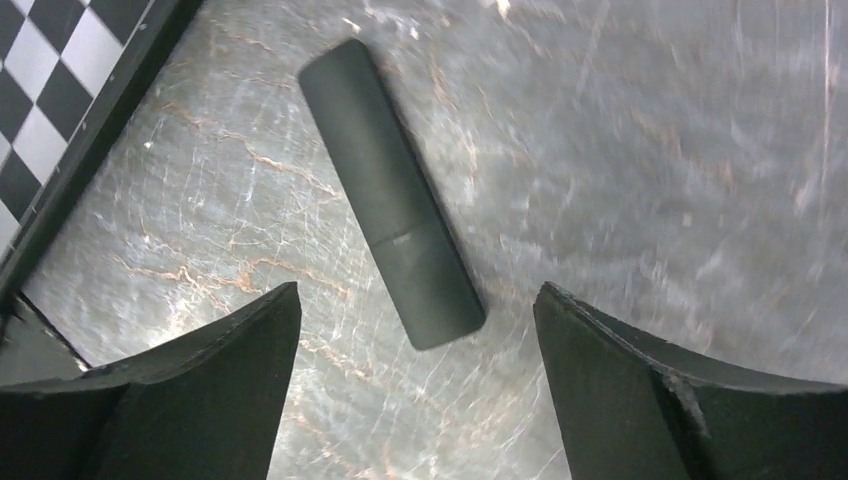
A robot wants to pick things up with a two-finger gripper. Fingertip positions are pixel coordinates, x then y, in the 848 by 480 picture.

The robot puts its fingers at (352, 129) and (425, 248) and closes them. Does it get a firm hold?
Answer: No

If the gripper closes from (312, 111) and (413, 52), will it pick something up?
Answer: No

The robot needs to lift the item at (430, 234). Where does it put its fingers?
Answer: [[341, 221], [448, 167]]

